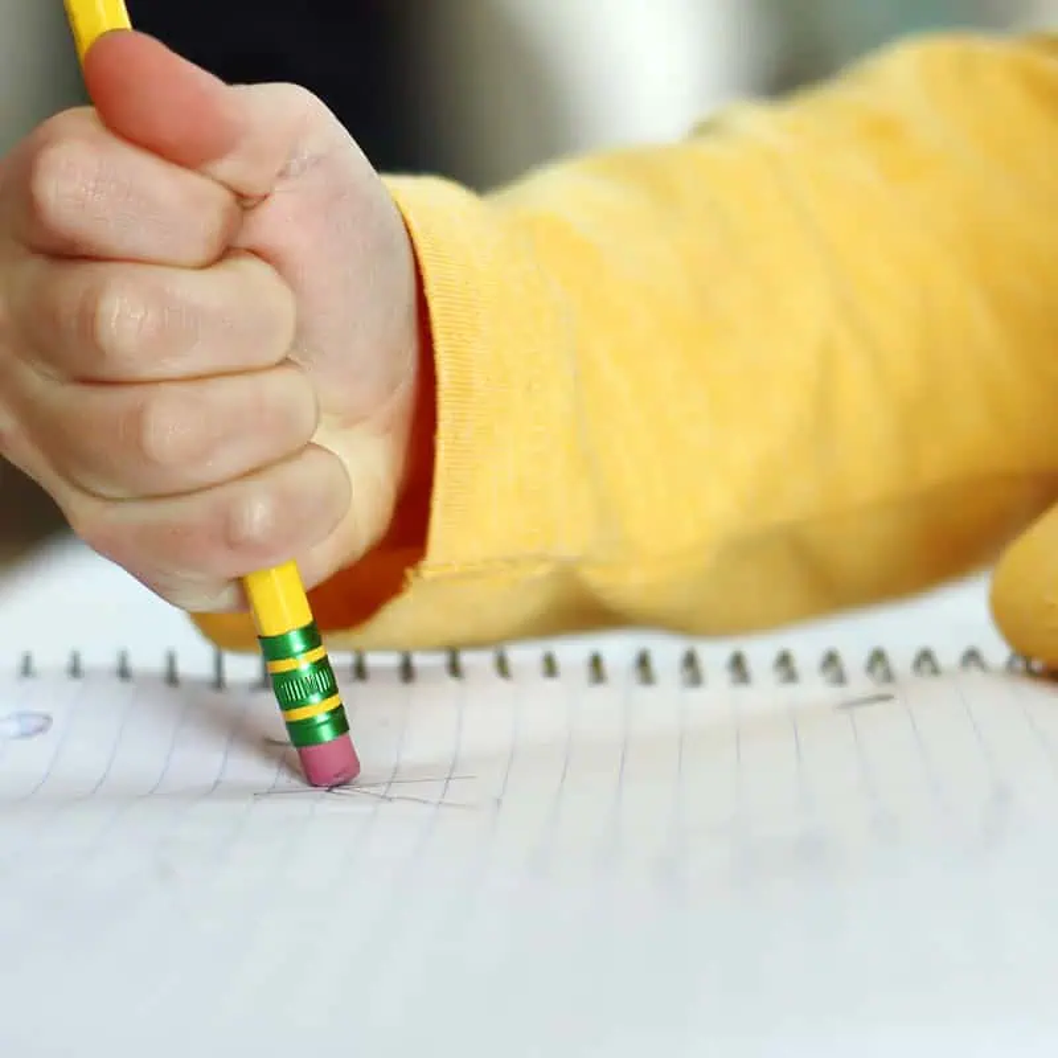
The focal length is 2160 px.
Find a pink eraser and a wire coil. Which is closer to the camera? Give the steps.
Pink eraser: at (329, 762), depth ≈ 26.0 cm
Wire coil: at (598, 671), depth ≈ 29.6 cm
Compare the depths: 26.0 < 29.6
Closer: pink eraser
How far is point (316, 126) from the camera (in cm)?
25.5
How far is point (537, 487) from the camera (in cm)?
30.7
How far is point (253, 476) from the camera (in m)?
0.254
